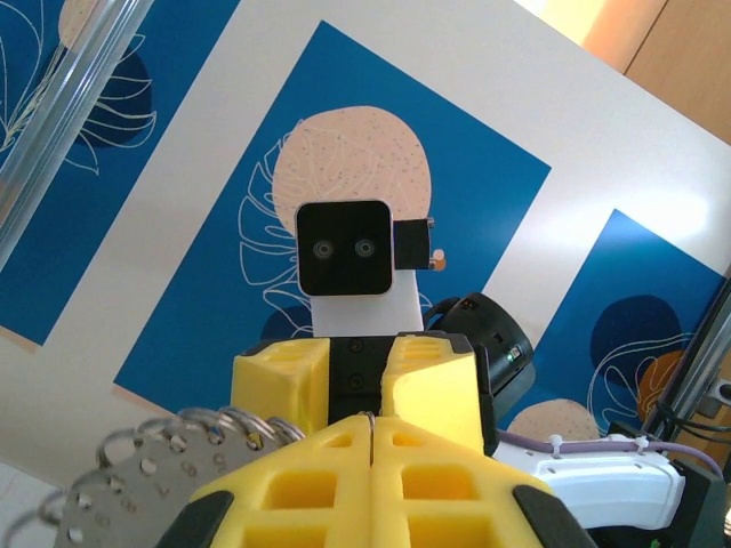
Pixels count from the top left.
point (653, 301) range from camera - 73.4 centimetres
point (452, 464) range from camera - 7.1 centimetres
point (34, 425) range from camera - 64.9 centimetres
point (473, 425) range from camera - 12.2 centimetres
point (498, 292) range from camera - 70.8 centimetres
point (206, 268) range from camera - 66.1 centimetres
